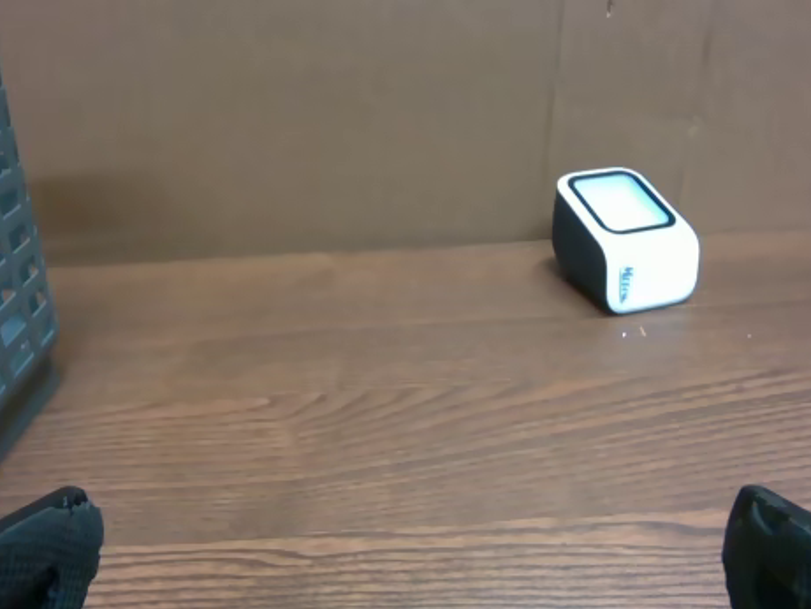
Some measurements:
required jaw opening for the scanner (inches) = 4.6
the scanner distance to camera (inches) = 18.2
